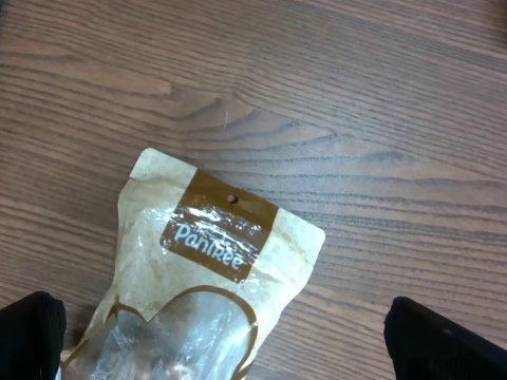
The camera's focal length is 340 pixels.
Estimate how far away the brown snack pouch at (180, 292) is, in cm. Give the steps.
Real size ≈ 12.7 cm
Opposite edges: (116, 267), (271, 329)
Apparent size = √((271 − 116)² + (329 − 267)²) = 167 px
Depth = focal length × real size / apparent size = 340 × 12.7 / 167 = 25.9 cm
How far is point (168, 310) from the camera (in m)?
0.241
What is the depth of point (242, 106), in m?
0.267
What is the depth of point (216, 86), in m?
0.267
